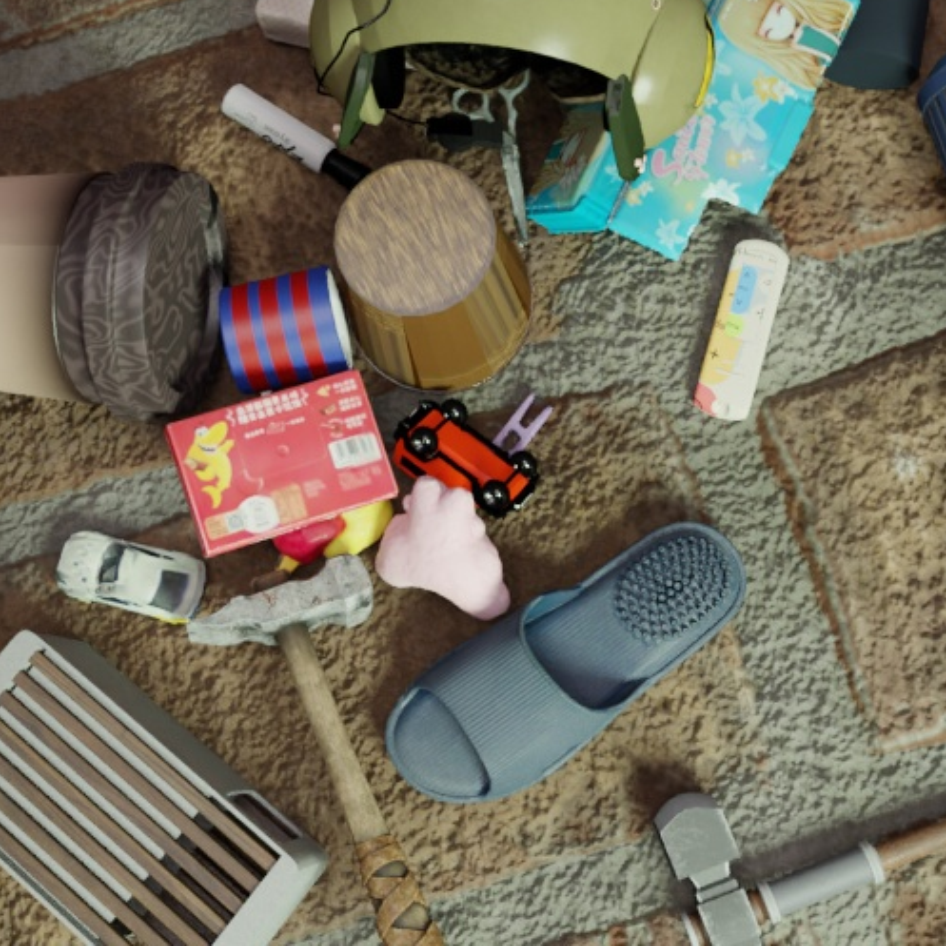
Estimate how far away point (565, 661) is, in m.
1.075
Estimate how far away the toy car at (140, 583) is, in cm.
118.3
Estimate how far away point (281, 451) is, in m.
1.129
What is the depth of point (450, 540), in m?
1.113
